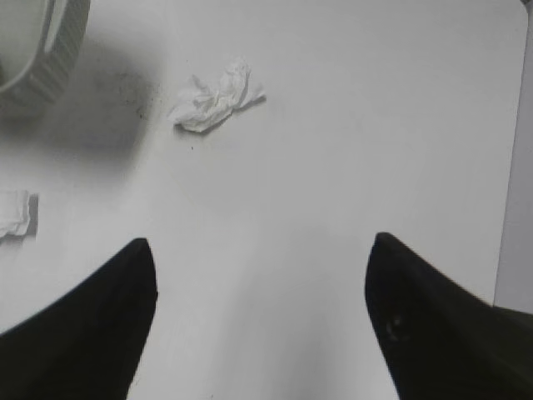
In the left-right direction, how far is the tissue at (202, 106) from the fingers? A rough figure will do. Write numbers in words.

five centimetres to the left

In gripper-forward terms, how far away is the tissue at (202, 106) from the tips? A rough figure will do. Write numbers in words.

twenty-eight centimetres

